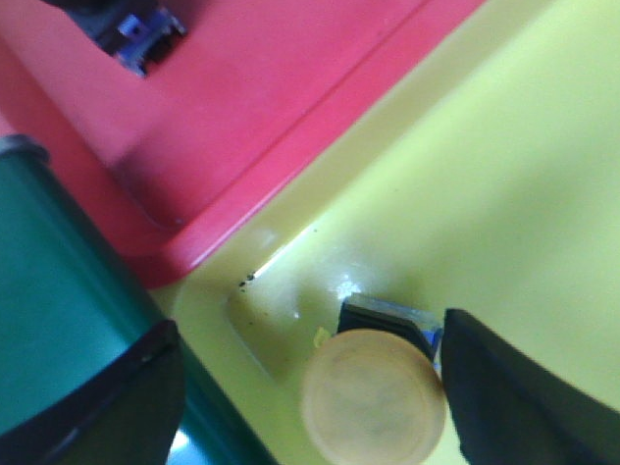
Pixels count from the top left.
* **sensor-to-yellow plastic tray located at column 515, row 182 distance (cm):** 19.2
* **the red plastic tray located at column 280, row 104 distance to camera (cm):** 20.7
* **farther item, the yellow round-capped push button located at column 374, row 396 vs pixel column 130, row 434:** yellow round-capped push button located at column 374, row 396
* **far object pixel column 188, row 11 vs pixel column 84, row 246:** pixel column 188, row 11
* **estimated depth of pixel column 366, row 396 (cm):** 11.3
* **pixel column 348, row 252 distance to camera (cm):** 20.2
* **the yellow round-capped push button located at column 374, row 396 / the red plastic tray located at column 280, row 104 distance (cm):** 13.5
